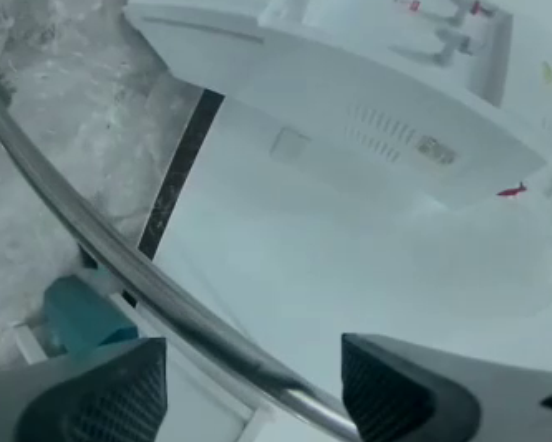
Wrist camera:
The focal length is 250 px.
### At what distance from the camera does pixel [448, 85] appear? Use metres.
Depth: 0.258 m.

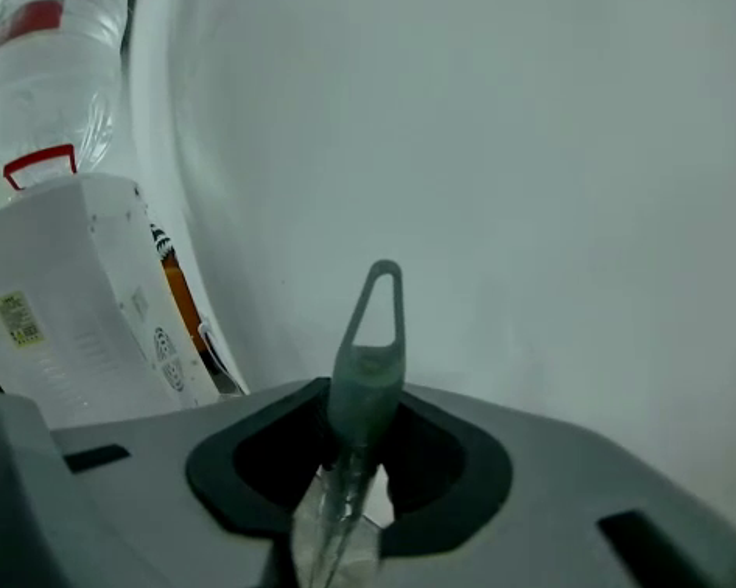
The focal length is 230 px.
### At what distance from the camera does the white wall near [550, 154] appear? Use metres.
Depth: 0.059 m.

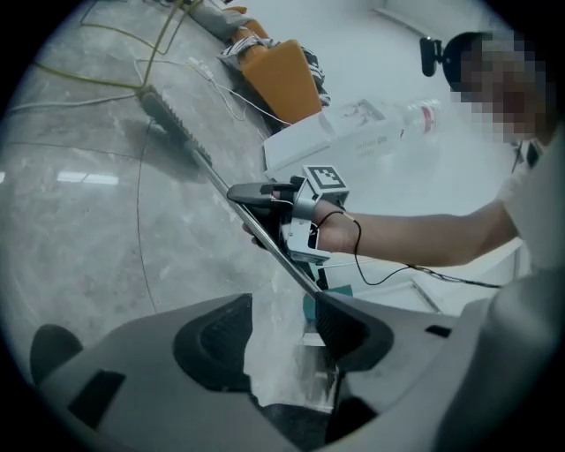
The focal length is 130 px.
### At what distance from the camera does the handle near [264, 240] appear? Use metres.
Depth: 0.201 m.

